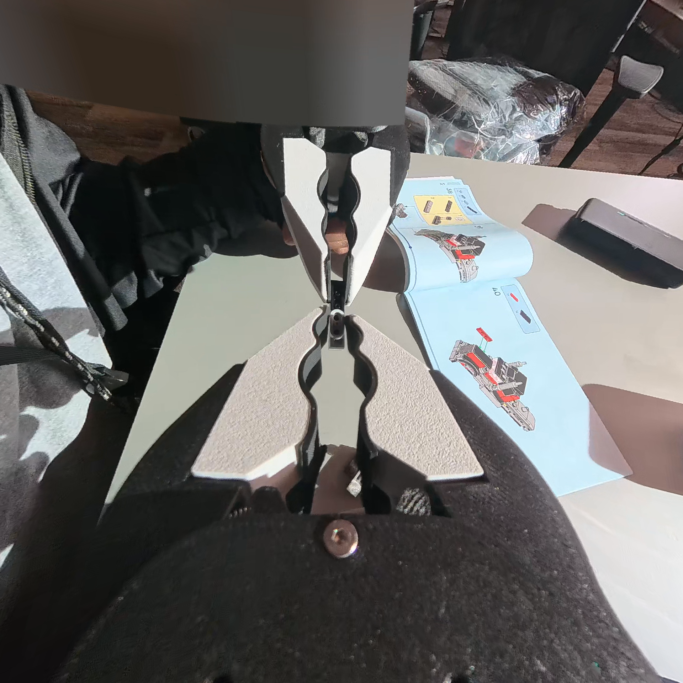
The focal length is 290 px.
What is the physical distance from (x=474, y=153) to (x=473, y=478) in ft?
2.772

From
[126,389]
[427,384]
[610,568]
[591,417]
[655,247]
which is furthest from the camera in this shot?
[655,247]

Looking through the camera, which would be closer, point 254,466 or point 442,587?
point 442,587

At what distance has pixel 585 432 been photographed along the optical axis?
23.6cm

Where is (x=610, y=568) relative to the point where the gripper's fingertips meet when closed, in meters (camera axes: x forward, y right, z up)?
(0.041, 0.184, -0.168)

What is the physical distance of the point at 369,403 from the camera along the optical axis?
8.3cm

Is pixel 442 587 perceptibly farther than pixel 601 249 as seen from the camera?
No

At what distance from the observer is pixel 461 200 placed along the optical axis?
361 mm

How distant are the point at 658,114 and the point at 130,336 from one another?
405.1 cm

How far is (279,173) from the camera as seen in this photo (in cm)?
16.3

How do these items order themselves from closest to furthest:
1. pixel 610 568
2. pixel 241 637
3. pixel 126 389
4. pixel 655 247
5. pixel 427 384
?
1. pixel 241 637
2. pixel 427 384
3. pixel 610 568
4. pixel 126 389
5. pixel 655 247

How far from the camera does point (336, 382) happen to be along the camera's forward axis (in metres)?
0.240

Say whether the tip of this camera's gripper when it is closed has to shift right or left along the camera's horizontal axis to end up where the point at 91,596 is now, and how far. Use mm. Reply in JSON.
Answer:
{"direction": "left", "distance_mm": 39}

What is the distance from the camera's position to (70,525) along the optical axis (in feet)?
0.667

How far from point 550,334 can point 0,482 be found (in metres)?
0.437

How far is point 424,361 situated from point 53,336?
276 millimetres

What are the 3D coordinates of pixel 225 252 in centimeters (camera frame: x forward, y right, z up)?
(29.5, -11.9, 9.2)

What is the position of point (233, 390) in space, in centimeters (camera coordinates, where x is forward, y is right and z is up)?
(8.6, -3.2, -1.5)

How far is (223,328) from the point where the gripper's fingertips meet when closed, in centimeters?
14.5

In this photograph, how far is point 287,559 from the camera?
0.048 m

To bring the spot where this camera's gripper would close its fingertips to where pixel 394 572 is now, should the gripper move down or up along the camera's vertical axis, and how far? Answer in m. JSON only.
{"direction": "down", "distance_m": 0.052}

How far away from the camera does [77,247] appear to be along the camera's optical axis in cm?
22.4

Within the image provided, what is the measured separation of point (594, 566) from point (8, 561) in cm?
38.1

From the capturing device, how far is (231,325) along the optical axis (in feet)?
0.841

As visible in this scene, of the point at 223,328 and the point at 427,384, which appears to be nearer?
the point at 427,384

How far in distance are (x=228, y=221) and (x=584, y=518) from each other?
1.228ft

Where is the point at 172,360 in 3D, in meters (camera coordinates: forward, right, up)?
(0.237, -0.139, -0.016)
